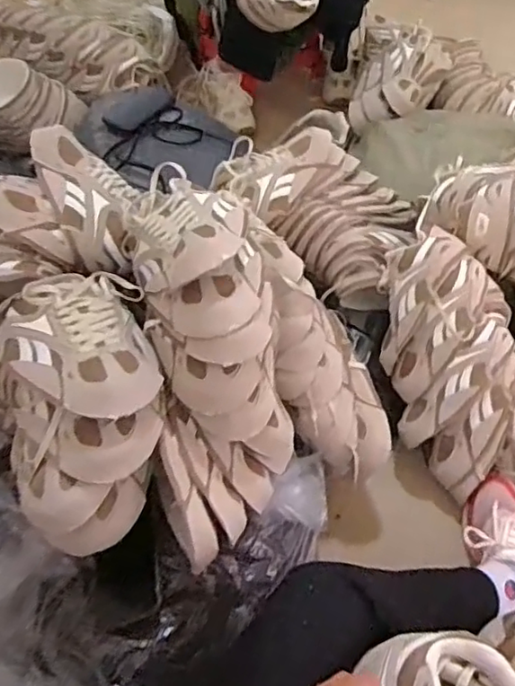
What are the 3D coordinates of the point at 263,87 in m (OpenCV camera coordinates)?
(0.015, -0.661, 1.525)

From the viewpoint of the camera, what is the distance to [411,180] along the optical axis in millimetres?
1167

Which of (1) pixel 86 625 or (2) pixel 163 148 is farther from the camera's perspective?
(2) pixel 163 148

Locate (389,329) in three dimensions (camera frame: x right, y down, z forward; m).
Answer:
(0.212, -0.022, 0.977)

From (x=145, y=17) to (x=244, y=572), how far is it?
143.1cm

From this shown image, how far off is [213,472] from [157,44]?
4.231ft

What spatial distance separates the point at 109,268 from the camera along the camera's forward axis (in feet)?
2.768

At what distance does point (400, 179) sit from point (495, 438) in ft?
1.758

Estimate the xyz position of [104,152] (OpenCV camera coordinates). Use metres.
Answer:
(-0.311, -0.390, 1.236)

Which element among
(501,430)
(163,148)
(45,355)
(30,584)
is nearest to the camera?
(45,355)

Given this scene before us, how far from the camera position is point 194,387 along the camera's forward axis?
717mm

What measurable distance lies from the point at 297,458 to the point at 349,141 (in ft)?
2.888

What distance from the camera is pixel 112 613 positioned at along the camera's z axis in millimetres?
748

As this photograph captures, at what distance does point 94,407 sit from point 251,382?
176mm

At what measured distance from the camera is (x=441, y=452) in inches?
36.98

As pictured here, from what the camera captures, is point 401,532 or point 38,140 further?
point 401,532

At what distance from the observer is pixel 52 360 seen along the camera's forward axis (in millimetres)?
690

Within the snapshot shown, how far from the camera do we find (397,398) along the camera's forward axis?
0.985 m

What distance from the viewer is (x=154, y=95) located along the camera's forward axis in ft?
4.801

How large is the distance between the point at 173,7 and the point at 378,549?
155.6 centimetres

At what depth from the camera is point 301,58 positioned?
1.538 m

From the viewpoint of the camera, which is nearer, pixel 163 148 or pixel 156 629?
pixel 156 629

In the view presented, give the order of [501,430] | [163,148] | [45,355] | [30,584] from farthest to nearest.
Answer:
1. [163,148]
2. [501,430]
3. [30,584]
4. [45,355]
